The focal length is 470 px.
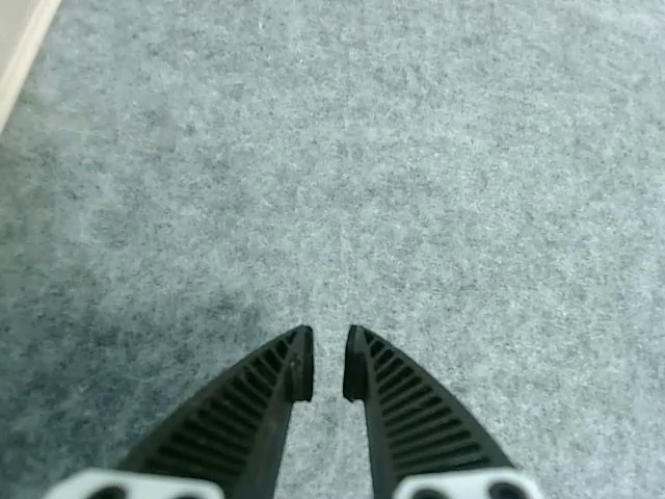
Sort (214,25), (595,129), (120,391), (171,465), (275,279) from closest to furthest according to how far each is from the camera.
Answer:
(171,465), (120,391), (275,279), (214,25), (595,129)

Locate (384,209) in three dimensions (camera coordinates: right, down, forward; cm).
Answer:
(1.7, -1.7, 19.2)

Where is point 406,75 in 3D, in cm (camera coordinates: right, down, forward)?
(3.1, -8.4, 22.6)

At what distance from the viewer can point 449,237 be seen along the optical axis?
0.634ft

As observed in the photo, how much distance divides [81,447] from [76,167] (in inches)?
3.73

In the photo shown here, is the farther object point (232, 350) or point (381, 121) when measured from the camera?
point (381, 121)

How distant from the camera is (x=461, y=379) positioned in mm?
170

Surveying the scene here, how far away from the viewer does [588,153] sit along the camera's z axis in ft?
0.766

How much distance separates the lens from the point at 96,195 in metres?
0.166

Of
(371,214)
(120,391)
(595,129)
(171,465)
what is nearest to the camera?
(171,465)

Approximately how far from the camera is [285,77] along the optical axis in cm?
20.7

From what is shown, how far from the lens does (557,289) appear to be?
0.639 ft

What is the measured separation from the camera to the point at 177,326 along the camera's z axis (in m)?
0.155

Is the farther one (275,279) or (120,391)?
(275,279)

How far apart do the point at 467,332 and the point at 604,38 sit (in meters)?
0.214

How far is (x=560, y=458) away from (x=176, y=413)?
139 millimetres

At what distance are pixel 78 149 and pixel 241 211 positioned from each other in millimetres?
63

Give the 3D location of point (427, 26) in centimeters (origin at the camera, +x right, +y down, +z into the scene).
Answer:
(4.4, -11.6, 24.3)

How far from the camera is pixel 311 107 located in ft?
0.669

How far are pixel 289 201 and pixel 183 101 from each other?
0.197 ft

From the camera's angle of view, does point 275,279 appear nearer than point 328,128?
Yes

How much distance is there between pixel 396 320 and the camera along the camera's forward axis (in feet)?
0.569

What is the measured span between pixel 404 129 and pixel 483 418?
0.125 m
